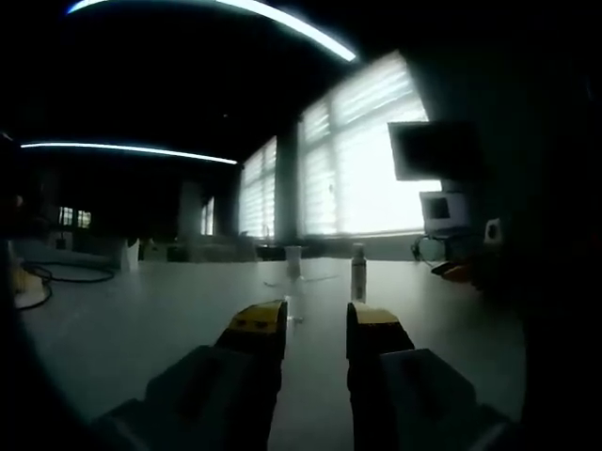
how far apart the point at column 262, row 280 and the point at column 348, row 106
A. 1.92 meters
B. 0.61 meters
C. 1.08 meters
A.
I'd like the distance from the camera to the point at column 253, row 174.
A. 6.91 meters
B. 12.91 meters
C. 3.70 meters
C.
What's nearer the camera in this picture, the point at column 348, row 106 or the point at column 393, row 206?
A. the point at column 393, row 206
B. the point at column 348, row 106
A.
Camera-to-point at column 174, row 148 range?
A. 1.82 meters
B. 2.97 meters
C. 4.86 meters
B.
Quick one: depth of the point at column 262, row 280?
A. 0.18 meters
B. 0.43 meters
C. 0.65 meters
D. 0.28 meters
C.
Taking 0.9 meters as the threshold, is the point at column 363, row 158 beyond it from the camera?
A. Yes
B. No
A.
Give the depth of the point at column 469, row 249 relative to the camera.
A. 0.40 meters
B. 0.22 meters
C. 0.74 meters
C.
